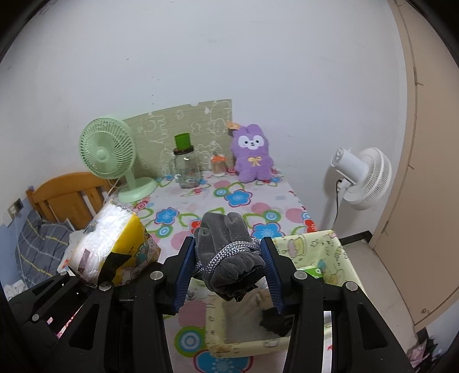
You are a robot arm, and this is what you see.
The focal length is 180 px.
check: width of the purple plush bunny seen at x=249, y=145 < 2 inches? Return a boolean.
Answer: False
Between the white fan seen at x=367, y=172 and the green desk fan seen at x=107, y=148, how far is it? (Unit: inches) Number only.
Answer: 36.6
